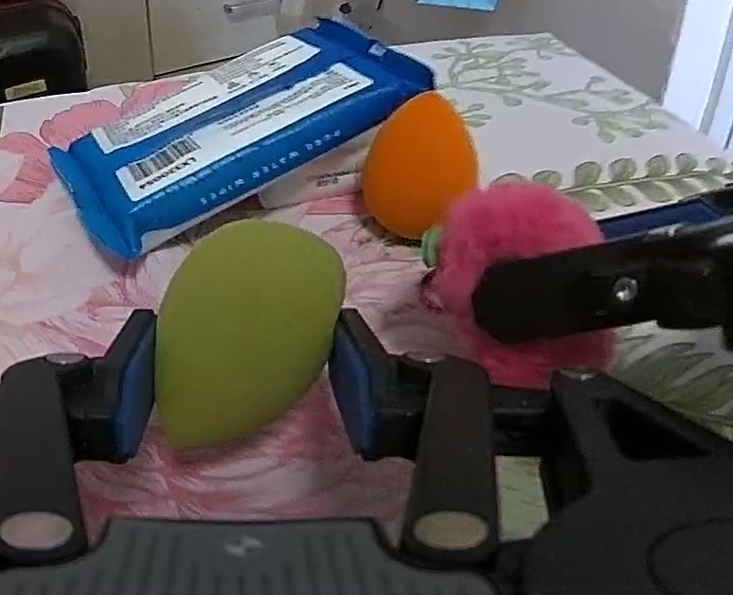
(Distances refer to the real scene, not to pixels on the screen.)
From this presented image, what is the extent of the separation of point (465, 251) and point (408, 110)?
0.255 ft

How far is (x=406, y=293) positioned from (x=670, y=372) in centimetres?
9.1

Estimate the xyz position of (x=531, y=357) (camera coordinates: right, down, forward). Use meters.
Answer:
(0.037, 0.014, 0.155)

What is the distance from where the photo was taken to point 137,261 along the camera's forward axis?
227mm

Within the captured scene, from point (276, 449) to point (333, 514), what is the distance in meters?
0.024

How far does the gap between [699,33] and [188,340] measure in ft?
2.155

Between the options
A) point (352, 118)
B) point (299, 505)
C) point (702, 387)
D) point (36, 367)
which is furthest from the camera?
point (352, 118)

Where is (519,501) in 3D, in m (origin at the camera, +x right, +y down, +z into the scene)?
(0.041, 0.054, 0.176)

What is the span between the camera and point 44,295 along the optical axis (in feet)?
0.687

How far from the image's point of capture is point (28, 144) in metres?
0.269

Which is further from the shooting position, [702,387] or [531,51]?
[531,51]

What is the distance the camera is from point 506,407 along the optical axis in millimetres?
108

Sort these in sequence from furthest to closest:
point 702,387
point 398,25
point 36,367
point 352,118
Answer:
point 398,25 > point 352,118 > point 702,387 > point 36,367

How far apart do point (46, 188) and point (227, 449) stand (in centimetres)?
13.7

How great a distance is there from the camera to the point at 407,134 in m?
0.224

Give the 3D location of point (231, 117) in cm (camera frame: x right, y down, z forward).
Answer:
(-4.6, -6.2, 23.6)

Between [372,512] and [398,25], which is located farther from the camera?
[398,25]

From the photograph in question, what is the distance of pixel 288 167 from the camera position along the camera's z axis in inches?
8.93

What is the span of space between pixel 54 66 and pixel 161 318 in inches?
26.43

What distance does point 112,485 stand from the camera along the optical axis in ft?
0.542

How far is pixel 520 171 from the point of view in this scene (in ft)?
0.947

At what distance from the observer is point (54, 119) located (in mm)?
283

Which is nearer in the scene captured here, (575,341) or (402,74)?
(575,341)
